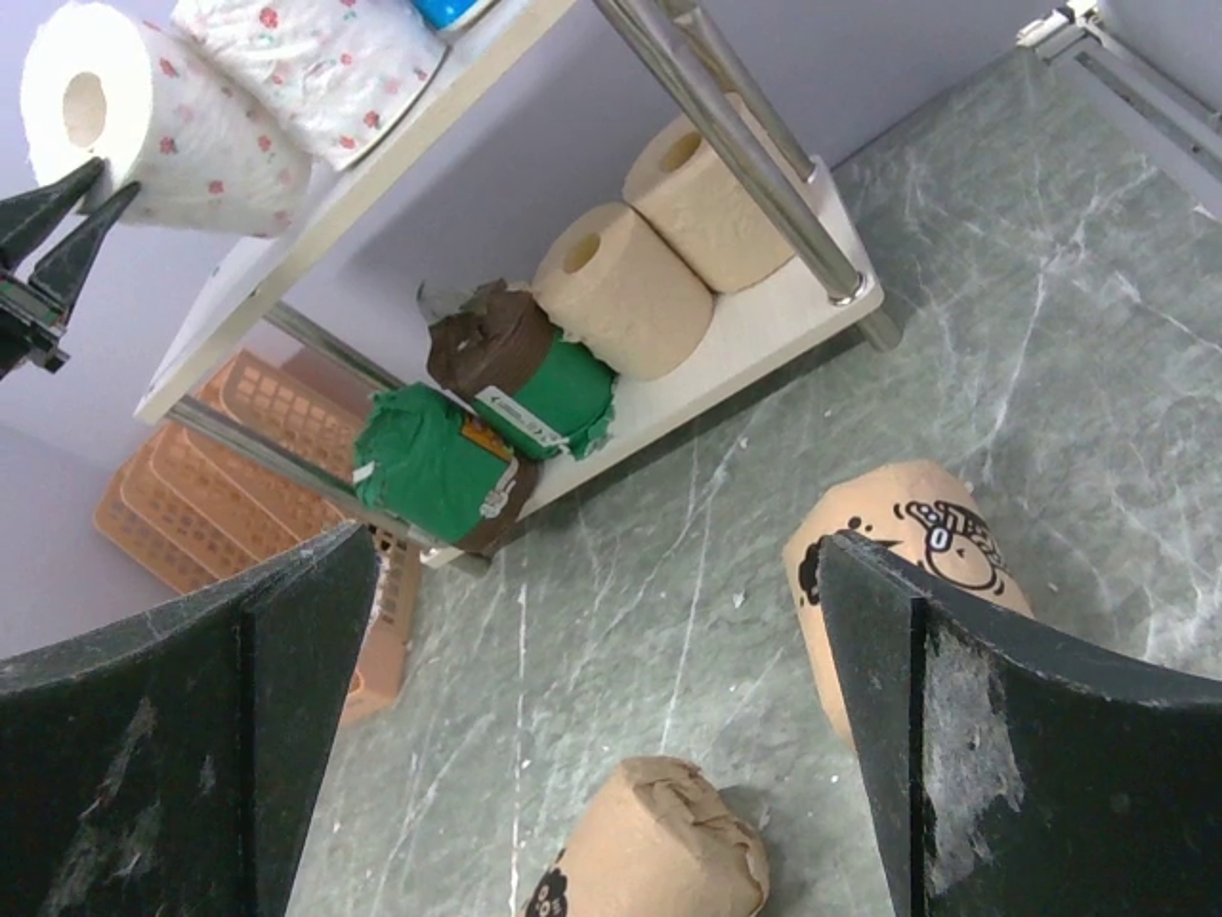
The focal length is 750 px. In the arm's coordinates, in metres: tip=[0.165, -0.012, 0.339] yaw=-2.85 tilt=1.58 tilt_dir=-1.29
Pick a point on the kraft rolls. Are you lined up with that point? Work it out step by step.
Kraft rolls: pixel (650, 841)
Where the gripper would land if lowered straight down: (1102, 842)
Gap right in the image: about -0.184 m
Gap up in the image: about 0.011 m
Image right, in the arm's axes = (cos(yaw), sin(yaw)) = (cos(-2.85), sin(-2.85)) = (-0.958, -0.287)
Image up, in the arm's axes = (-sin(yaw), cos(yaw)) = (0.287, -0.958)
Move = gap right * image right + gap up * image up = -0.184 * (-0.958, -0.287) + 0.011 * (0.287, -0.958) = (0.179, 0.042) m
Goal = tip + move = (0.165, -0.012) + (0.179, 0.042) = (0.344, 0.030) m
Distance to move = sqrt(0.179^2 + 0.042^2) = 0.184 m
Lined up (within 0.02 m)? 0.184 >= 0.02, so no
